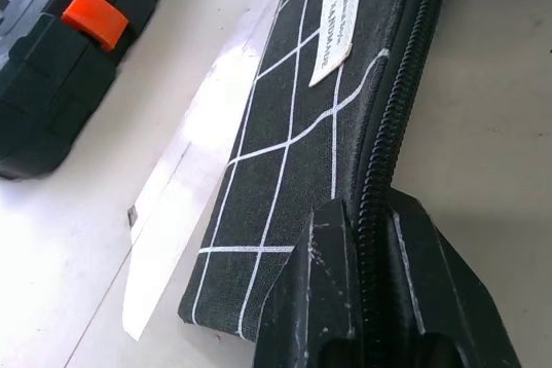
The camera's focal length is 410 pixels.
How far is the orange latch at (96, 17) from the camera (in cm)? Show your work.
Actual size: about 2.8 cm
Endpoints: (86, 33), (108, 1)
Size in the image = sqrt((108 - 86)^2 + (33 - 1)^2) = 39 px
Distance = focal length * actual size / size in the image = 410 * 2.8 / 39 = 29.4 cm
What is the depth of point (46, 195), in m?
0.276
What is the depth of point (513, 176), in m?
0.118
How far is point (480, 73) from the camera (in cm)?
14.1
